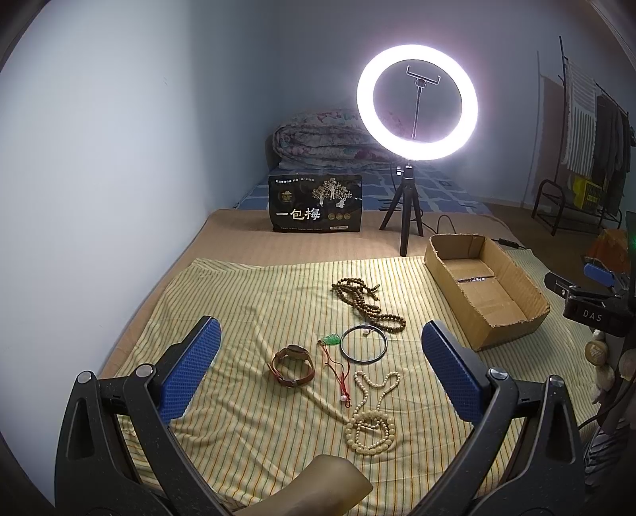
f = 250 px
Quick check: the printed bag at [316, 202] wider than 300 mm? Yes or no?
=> no
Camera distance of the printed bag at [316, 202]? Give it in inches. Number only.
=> 24.0
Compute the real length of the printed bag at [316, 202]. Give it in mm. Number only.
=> 239
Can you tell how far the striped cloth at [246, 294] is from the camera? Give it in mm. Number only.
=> 436
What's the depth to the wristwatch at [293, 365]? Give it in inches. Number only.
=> 12.5
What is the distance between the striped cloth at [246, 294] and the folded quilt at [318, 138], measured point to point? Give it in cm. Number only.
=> 101.6
